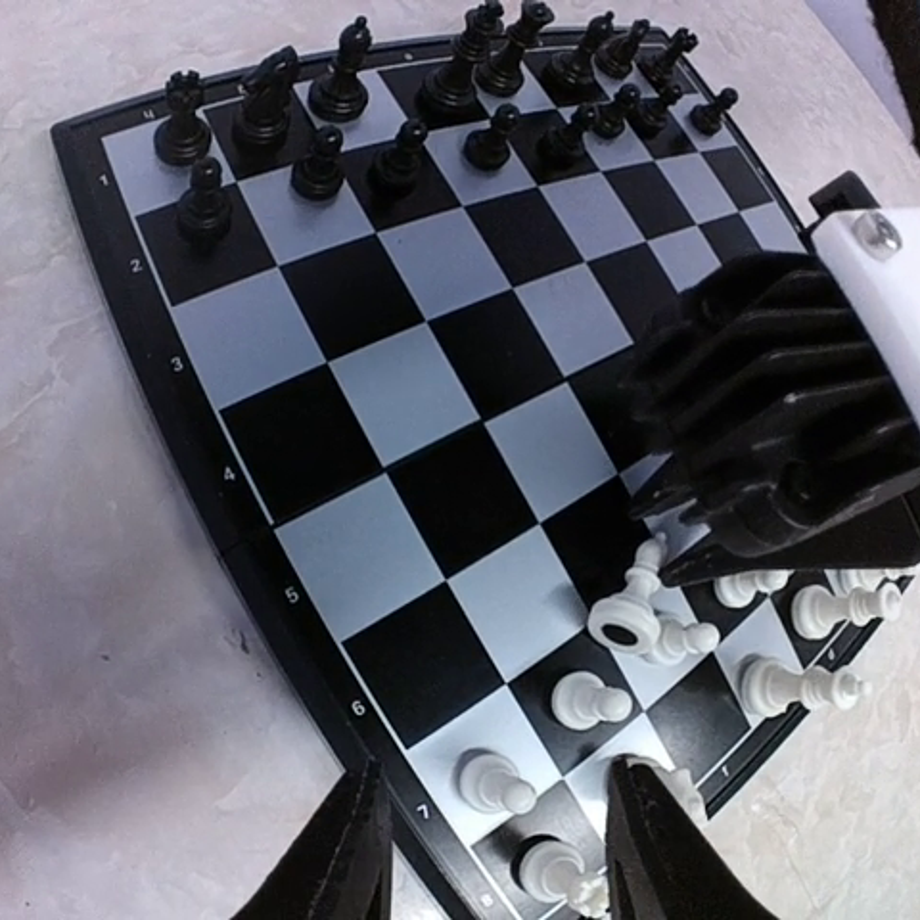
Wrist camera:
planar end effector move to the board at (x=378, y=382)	left: 30 mm, up: 28 mm
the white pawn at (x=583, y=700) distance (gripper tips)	76 mm
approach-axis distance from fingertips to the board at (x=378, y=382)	107 mm
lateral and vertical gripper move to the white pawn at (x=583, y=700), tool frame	right: 23 mm, down: 41 mm
